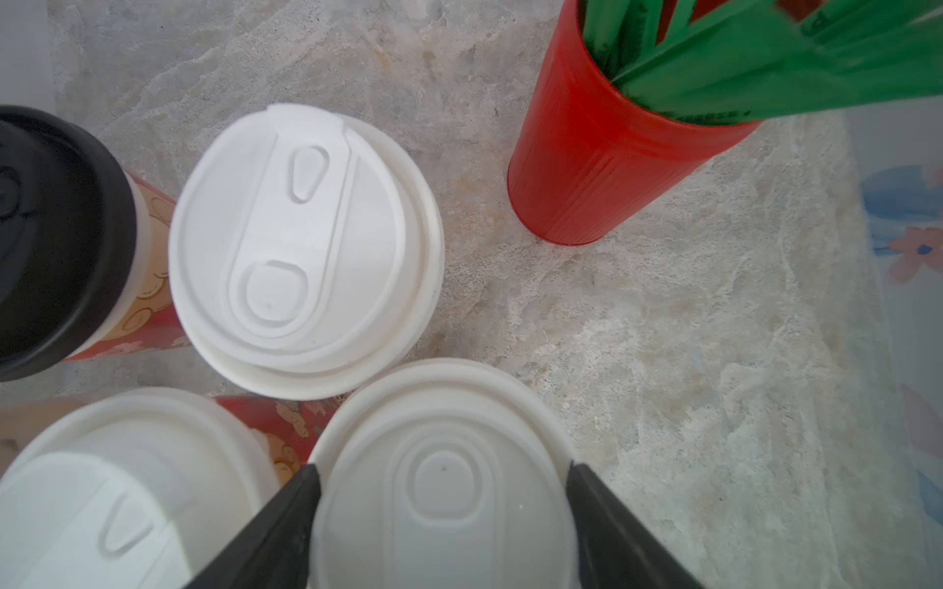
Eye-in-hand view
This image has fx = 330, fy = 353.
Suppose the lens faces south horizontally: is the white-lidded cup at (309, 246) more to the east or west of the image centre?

East.

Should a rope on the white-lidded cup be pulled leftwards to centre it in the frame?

No.

